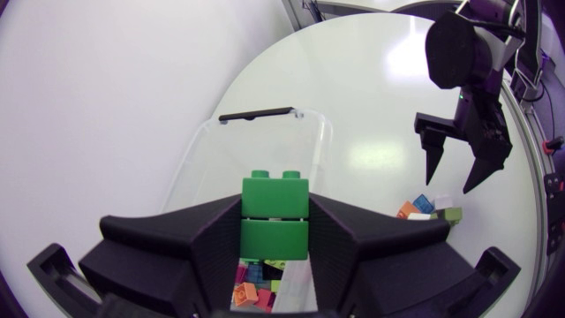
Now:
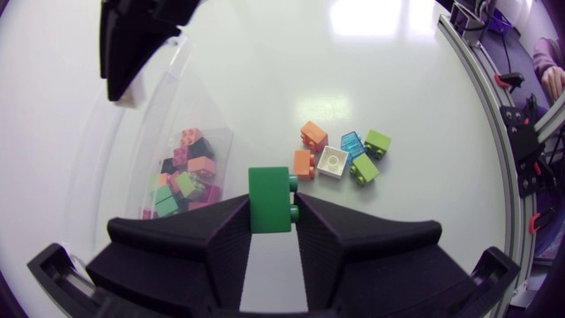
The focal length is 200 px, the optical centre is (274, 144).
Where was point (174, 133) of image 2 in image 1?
hidden
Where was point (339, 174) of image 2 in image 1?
hidden
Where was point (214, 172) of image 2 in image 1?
hidden
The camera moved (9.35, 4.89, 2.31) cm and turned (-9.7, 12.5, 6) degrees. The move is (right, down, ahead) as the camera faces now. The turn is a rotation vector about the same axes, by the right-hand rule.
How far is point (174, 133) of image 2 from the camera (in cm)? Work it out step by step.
Same point in image 1: hidden, so can't triangulate
Estimated depth ≈ 17.3 cm
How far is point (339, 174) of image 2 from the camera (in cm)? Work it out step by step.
Same point in image 1: hidden, so can't triangulate
Estimated depth ≈ 22.9 cm
